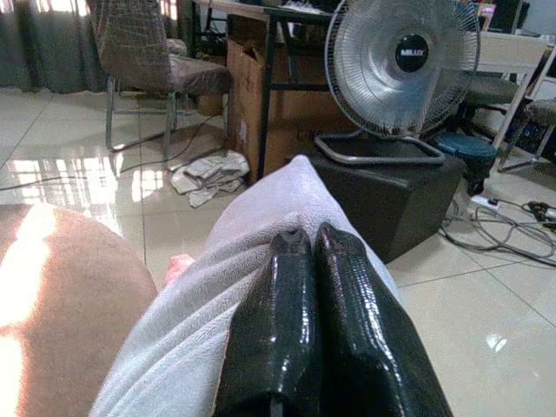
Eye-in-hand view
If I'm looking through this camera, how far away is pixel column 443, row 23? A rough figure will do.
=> ~38 inches
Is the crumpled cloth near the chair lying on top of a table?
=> No, it's on the floor.
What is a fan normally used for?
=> Moving air to cool people or a room.
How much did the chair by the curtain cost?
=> The photo can't show what the chair cost.
